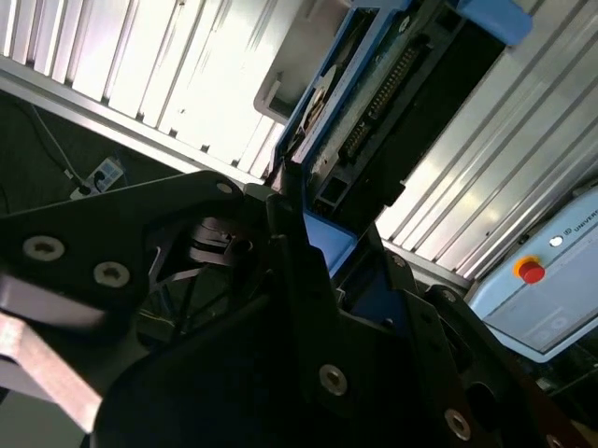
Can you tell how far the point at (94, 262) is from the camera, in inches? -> 2.8 inches
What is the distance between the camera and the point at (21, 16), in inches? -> 14.5 inches
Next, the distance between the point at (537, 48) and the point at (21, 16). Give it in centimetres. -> 54.1 centimetres
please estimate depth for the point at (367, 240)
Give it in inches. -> 5.4 inches
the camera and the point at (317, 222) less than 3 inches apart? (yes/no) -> No
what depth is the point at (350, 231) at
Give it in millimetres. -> 136 millimetres
